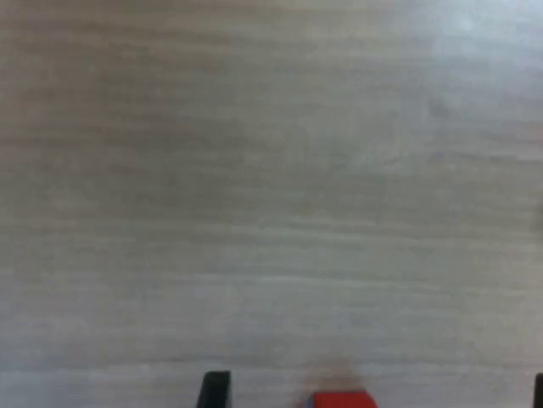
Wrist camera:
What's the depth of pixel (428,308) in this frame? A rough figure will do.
About 229 mm.
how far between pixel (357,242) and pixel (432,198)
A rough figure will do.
About 36 mm.
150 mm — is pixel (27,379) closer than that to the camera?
No.
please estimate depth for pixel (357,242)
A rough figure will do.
About 215 mm.
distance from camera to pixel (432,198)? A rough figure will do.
About 217 mm.
